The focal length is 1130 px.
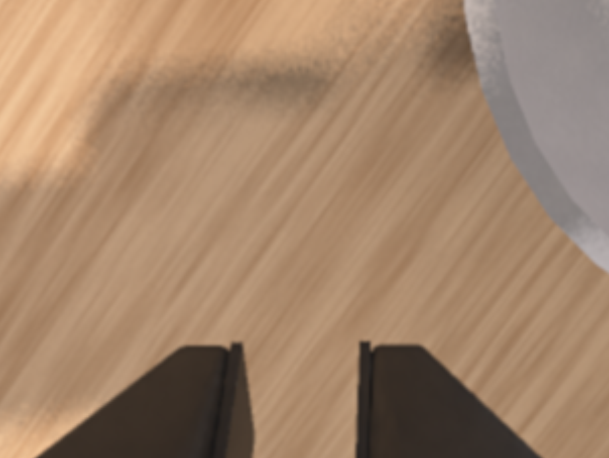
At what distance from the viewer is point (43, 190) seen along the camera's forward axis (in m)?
0.135

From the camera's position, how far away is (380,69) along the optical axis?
134mm

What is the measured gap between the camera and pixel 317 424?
5.78 inches

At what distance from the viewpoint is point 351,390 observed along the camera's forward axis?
0.478 ft

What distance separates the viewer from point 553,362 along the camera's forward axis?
0.482 ft

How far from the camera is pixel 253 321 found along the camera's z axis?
14.2cm

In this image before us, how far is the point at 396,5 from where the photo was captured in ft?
0.434
